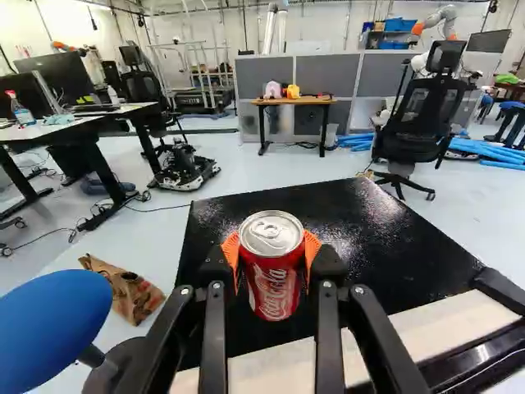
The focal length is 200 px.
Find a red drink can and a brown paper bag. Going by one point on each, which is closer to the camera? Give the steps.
Red drink can: at (276, 279), depth ~ 16.0 cm
Brown paper bag: at (125, 289), depth ~ 90.3 cm
Depths: 16.0 < 90.3
Closer: red drink can
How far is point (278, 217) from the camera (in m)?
0.175
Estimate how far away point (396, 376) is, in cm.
7.9
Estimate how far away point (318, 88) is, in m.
2.712
